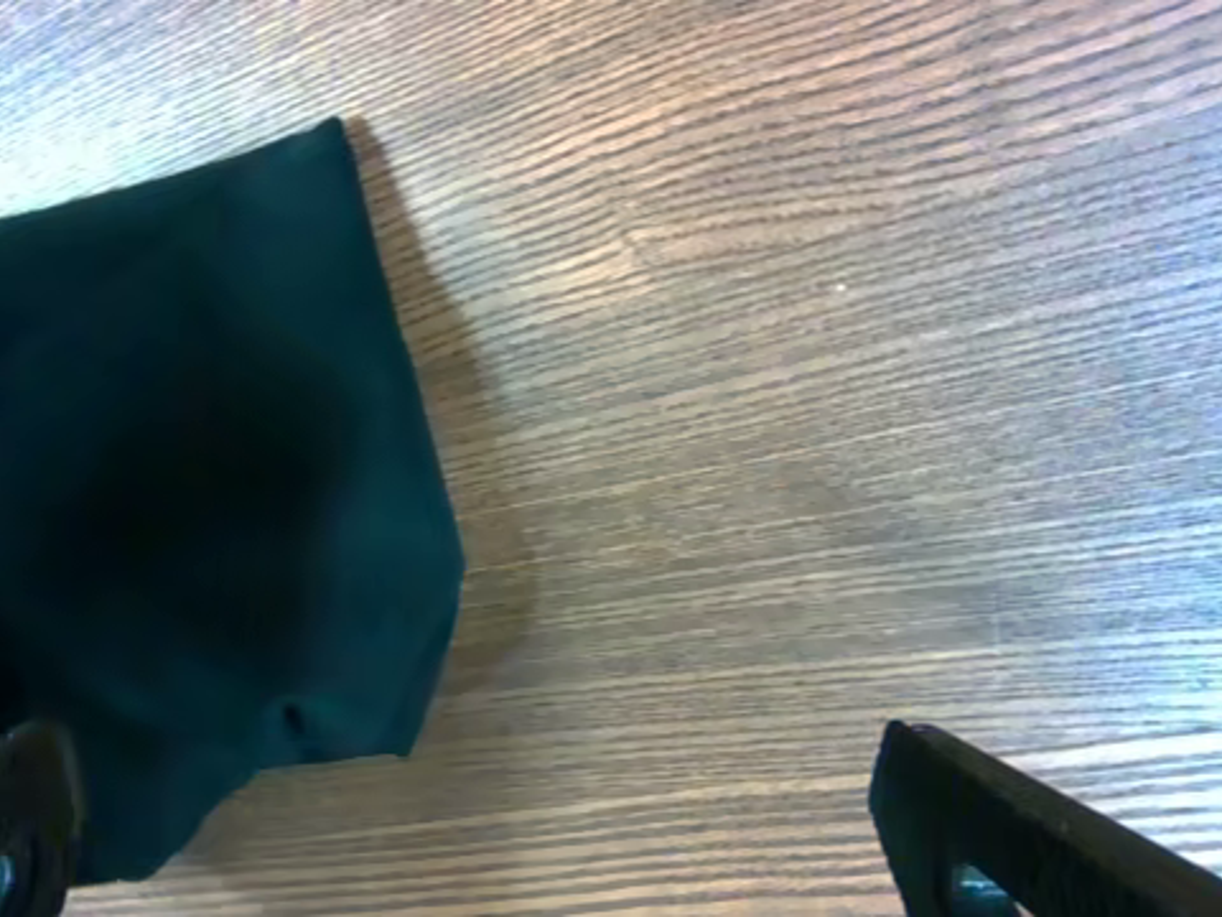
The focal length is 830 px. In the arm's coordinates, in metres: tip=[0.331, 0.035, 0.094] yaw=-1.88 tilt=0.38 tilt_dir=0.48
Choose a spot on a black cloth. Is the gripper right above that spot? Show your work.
Black cloth: at (72, 508)
Going straight down, the gripper lands at: (620, 534)
Offset right in the image ≈ -0.128 m
Offset up in the image ≈ 0.004 m
Image right, in the arm's axes = (cos(yaw), sin(yaw)) = (cos(-1.88), sin(-1.88)) = (-0.304, -0.953)
Image up, in the arm's axes = (-sin(yaw), cos(yaw)) = (0.953, -0.304)
Move = offset right * image right + offset up * image up = -0.128 * (-0.304, -0.953) + 0.004 * (0.953, -0.304) = (0.043, 0.121) m
Goal = tip + move = (0.331, 0.035) + (0.043, 0.121) = (0.374, 0.156) m
Length of the move = sqrt(0.043^2 + 0.121^2) = 0.128 m
Lined up (within 0.02 m)? 0.128 >= 0.02, so no
